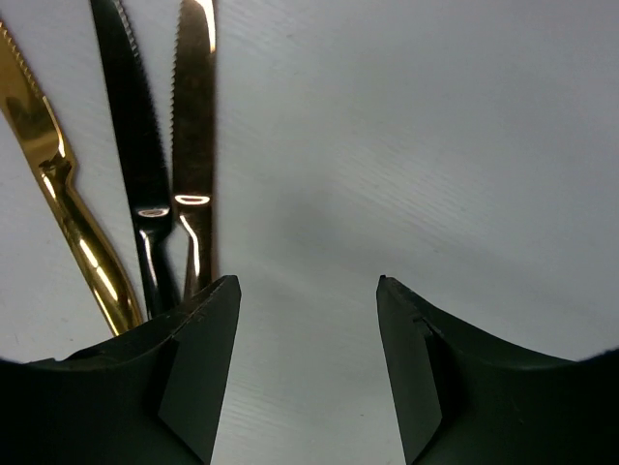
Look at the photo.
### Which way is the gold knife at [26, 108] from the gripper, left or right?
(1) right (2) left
(2) left

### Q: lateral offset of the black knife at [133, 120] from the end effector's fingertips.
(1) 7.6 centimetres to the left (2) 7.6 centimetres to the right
(1) 7.6 centimetres to the left

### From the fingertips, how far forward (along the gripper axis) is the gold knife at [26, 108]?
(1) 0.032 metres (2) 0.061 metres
(2) 0.061 metres

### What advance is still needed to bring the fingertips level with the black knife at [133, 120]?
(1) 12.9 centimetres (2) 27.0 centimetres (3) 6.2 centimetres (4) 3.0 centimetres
(3) 6.2 centimetres

